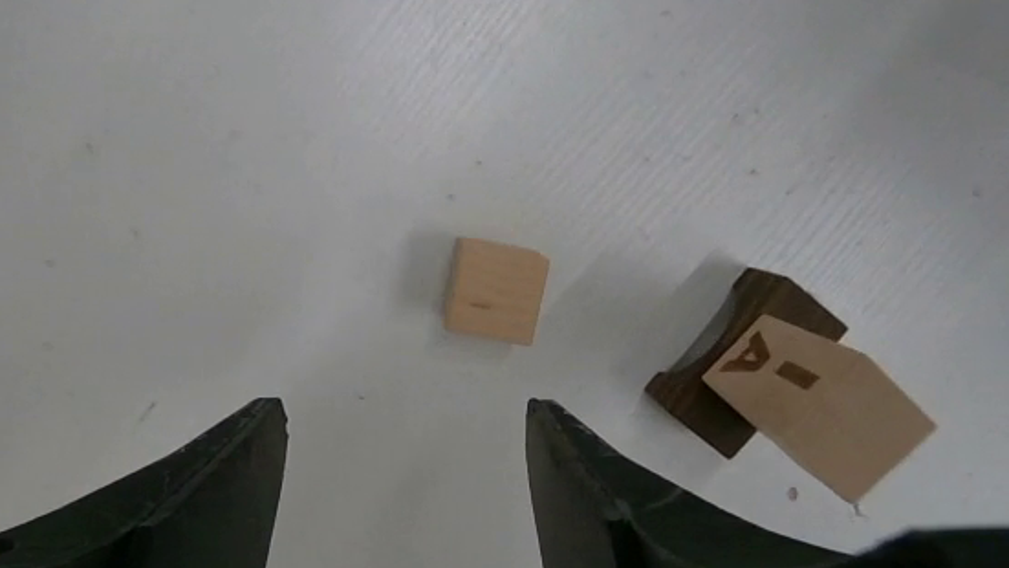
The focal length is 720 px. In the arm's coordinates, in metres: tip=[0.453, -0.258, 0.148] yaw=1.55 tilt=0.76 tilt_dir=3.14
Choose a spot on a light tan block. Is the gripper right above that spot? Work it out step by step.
Light tan block: at (815, 394)
Where the gripper would land: (418, 337)
Offset right in the image ≈ 0.106 m
Offset up in the image ≈ -0.004 m
Image right, in the arm's axes = (cos(yaw), sin(yaw)) = (cos(1.55), sin(1.55)) = (0.021, 1.000)
Image up, in the arm's axes = (-sin(yaw), cos(yaw)) = (-1.000, 0.021)
Move = offset right × image right + offset up × image up = 0.106 × (0.021, 1.000) + (-0.004) × (-1.000, 0.021) = (0.006, 0.106) m
Target = tip + move = (0.453, -0.258) + (0.006, 0.106) = (0.459, -0.152) m
Distance to move = √(0.006² + 0.106²) = 0.106 m
Lined up (within 0.02 m)? 0.106 ≥ 0.02, so no
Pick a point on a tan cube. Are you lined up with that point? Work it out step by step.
Tan cube: at (499, 279)
Where the gripper would land: (418, 337)
Offset right in the image ≈ 0.028 m
Offset up in the image ≈ 0.024 m
Image right, in the arm's axes = (cos(yaw), sin(yaw)) = (cos(1.55), sin(1.55)) = (0.021, 1.000)
Image up, in the arm's axes = (-sin(yaw), cos(yaw)) = (-1.000, 0.021)
Move = offset right × image right + offset up × image up = 0.028 × (0.021, 1.000) + 0.024 × (-1.000, 0.021) = (-0.023, 0.029) m
Target = tip + move = (0.453, -0.258) + (-0.023, 0.029) = (0.430, -0.229) m
Distance to move = √((-0.023)² + 0.029²) = 0.037 m
Lined up (within 0.02 m)? 0.037 ≥ 0.02, so no
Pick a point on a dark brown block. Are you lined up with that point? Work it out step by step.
Dark brown block: at (759, 294)
Where the gripper would land: (418, 337)
Offset right in the image ≈ 0.118 m
Offset up in the image ≈ 0.017 m
Image right, in the arm's axes = (cos(yaw), sin(yaw)) = (cos(1.55), sin(1.55)) = (0.021, 1.000)
Image up, in the arm's axes = (-sin(yaw), cos(yaw)) = (-1.000, 0.021)
Move = offset right × image right + offset up × image up = 0.118 × (0.021, 1.000) + 0.017 × (-1.000, 0.021) = (-0.015, 0.118) m
Target = tip + move = (0.453, -0.258) + (-0.015, 0.118) = (0.438, -0.140) m
Distance to move = √((-0.015)² + 0.118²) = 0.119 m
Lined up (within 0.02 m)? 0.119 ≥ 0.02, so no
